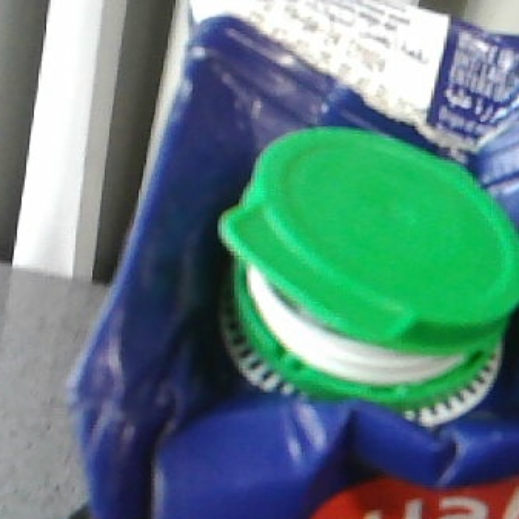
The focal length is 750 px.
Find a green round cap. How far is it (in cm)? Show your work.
Location: (375, 233)
Opposite edges: (256, 169), (510, 310)
Size in the image = √((510 - 256)² + (310 - 169)²) = 291 px
Actual size ≈ 2.8 cm
Distance = focal length · actual size / size in the image = 750 · 2.8 / 291 = 7.2 cm
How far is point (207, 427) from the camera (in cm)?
6.5
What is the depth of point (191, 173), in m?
0.07
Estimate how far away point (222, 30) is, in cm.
8.5
